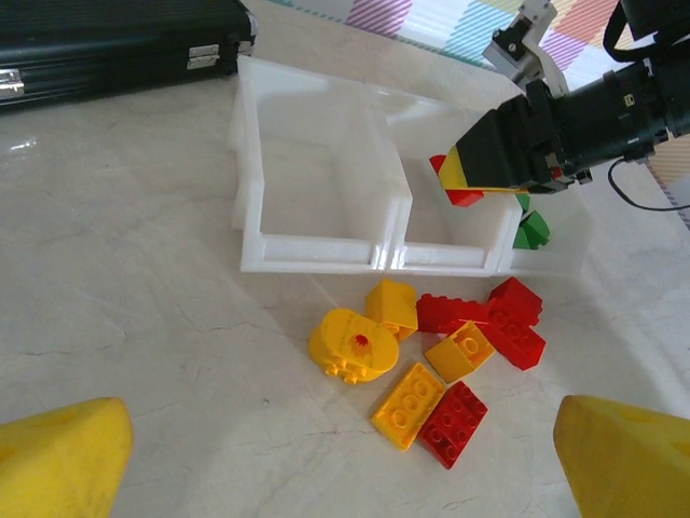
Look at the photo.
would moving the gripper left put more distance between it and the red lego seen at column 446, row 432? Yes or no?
yes
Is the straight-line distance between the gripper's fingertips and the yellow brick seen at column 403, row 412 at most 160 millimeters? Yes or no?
no
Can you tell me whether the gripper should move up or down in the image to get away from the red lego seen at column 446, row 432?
up
